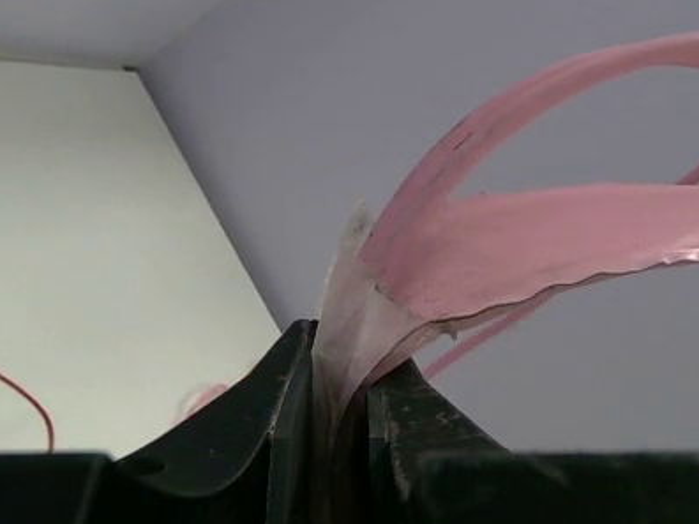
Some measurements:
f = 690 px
Taking depth into account, the spot at (516, 256) and the spot at (295, 307) are 849 millimetres apart.
Looking through the camera, the spot at (295, 307) is about 965 millimetres away.
The scene depth at the spot at (436, 11) is 822 millimetres.
The scene depth at the spot at (239, 18) is 914 millimetres.
The spot at (516, 256) sits 125 millimetres from the camera.
Of the spot at (389, 251) and the spot at (129, 186), the one farther from the camera is the spot at (129, 186).
The scene depth at the spot at (353, 157) is 895 millimetres.
